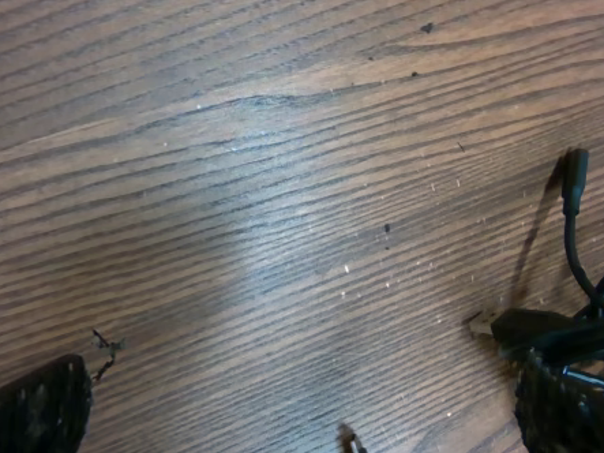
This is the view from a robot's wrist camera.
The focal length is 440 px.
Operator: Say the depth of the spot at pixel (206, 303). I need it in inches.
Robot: 6.7in
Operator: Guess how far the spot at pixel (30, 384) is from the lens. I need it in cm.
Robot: 7.8cm
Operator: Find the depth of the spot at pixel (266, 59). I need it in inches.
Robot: 7.1in
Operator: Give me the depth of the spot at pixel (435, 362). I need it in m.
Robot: 0.192m
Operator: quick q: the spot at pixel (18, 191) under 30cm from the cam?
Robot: Yep
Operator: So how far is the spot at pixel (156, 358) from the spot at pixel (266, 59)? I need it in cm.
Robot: 12.4cm
